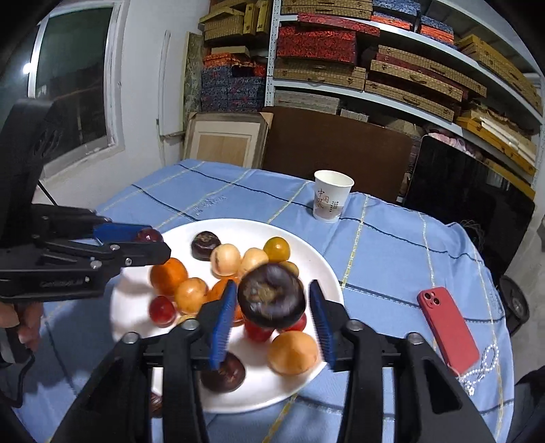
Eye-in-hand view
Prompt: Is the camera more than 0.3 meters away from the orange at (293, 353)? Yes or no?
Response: No.

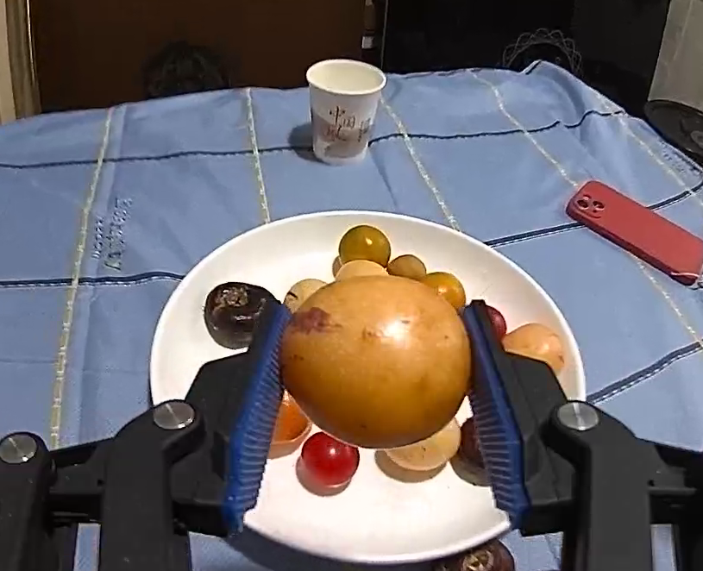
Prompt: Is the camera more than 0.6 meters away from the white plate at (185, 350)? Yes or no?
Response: No.

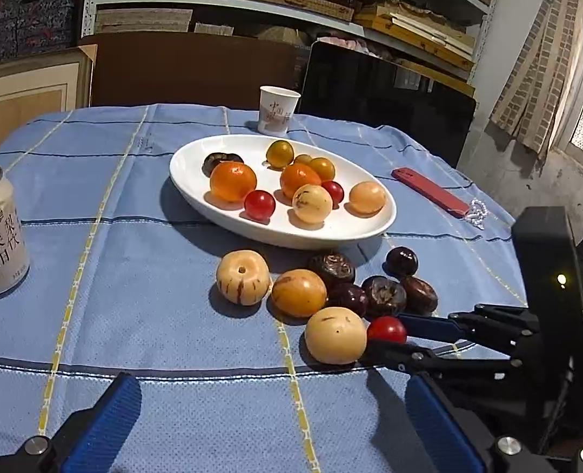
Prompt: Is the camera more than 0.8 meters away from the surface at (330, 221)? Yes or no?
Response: No.

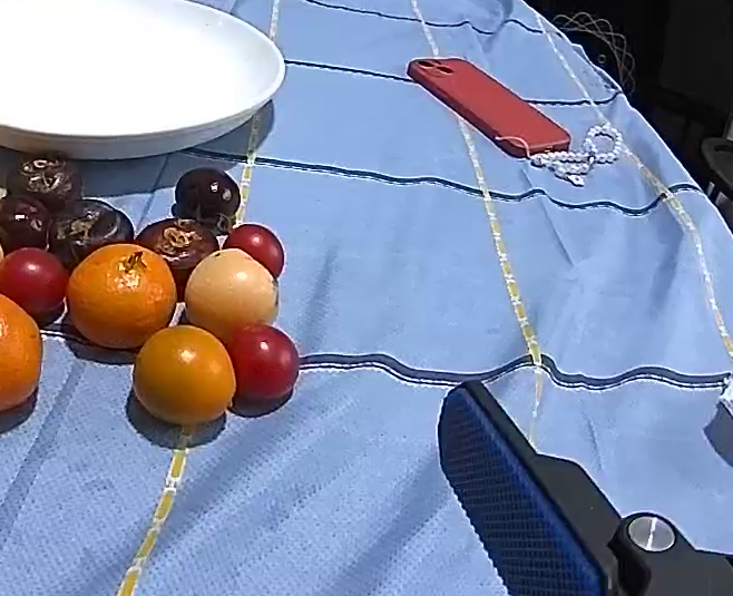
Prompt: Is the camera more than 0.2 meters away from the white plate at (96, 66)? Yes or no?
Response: Yes.

